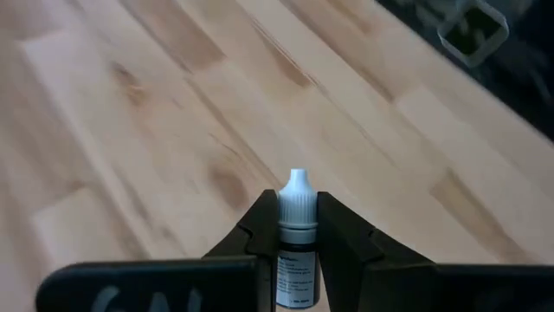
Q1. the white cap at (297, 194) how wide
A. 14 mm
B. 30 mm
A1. A

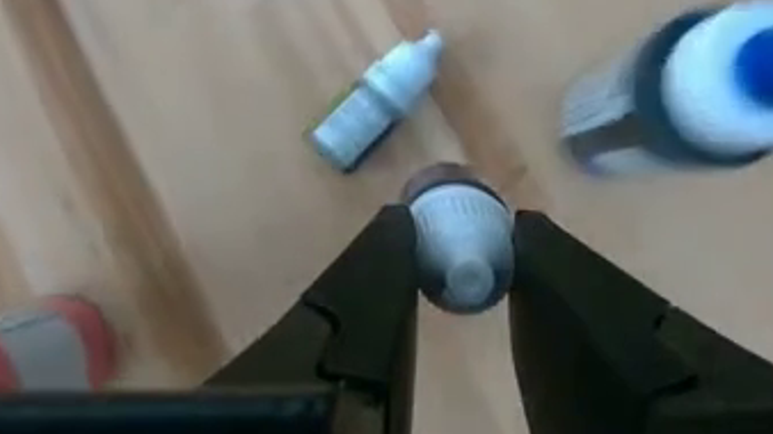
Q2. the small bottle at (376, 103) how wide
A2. 17 mm

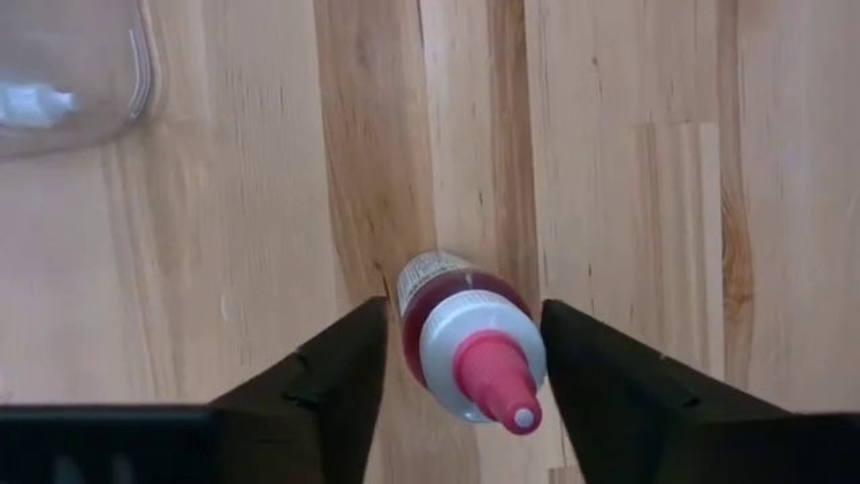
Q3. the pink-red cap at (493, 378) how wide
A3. 13 mm

